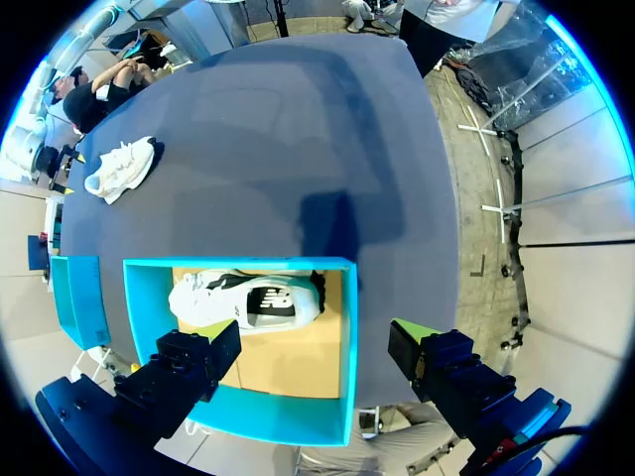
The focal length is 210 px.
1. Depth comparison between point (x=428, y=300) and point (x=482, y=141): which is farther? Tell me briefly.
Looks like point (x=482, y=141).
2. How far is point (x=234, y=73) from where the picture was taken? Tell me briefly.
Maybe 396 millimeters.
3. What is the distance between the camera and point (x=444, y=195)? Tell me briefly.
354 millimeters from the camera.
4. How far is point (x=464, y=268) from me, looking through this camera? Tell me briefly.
About 1087 millimeters.
